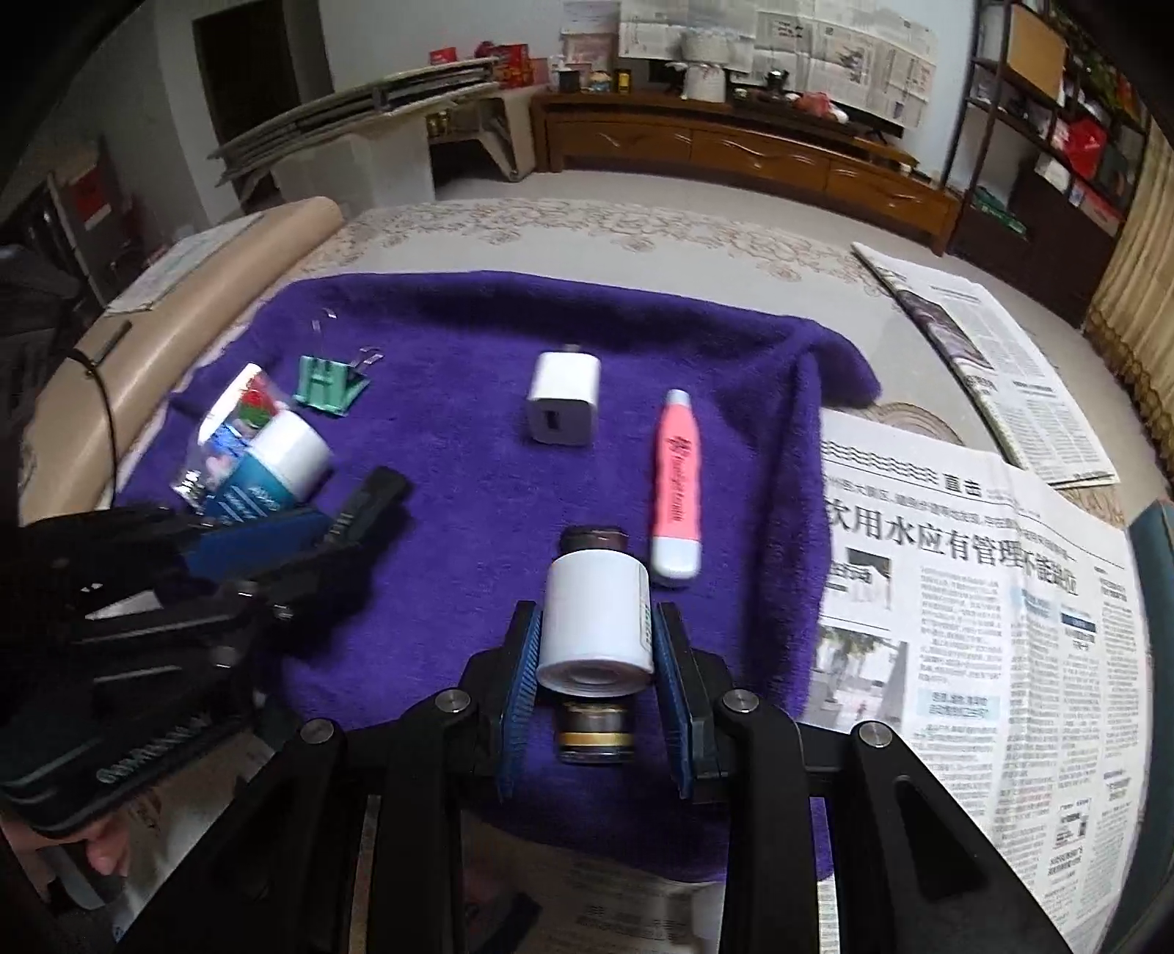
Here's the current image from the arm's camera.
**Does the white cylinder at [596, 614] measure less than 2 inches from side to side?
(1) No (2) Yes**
2

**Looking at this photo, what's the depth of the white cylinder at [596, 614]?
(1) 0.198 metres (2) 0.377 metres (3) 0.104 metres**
3

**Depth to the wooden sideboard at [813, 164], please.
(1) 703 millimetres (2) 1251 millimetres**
2

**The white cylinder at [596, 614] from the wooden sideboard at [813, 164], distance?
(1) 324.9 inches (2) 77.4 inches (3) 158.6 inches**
2

